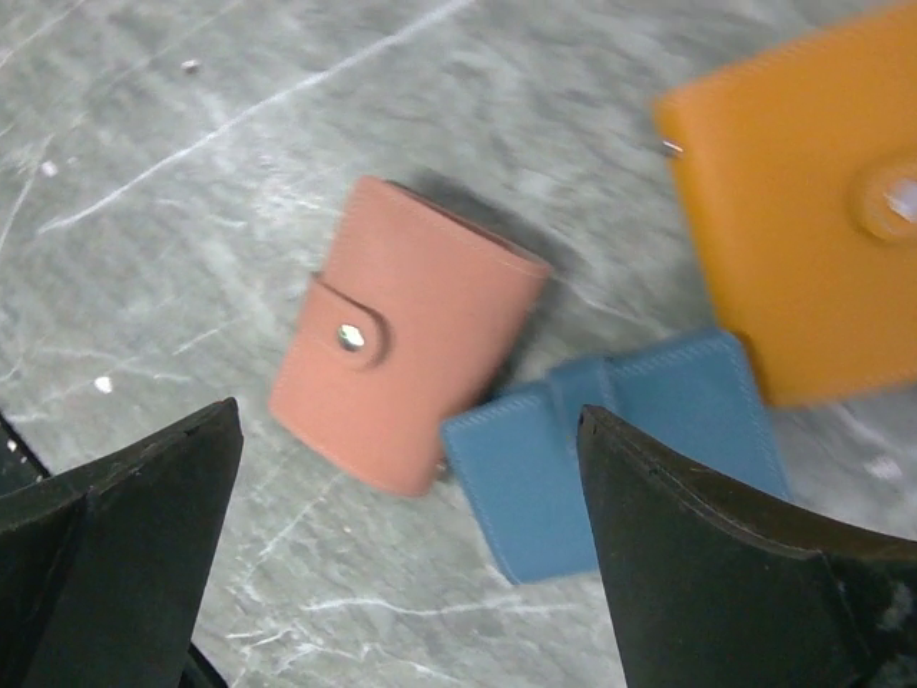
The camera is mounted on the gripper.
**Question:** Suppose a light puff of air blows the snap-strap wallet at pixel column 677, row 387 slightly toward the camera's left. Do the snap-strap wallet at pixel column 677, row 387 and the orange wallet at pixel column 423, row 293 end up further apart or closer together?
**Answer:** closer together

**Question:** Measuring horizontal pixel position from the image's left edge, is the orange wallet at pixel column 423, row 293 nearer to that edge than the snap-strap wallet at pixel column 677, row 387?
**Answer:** yes

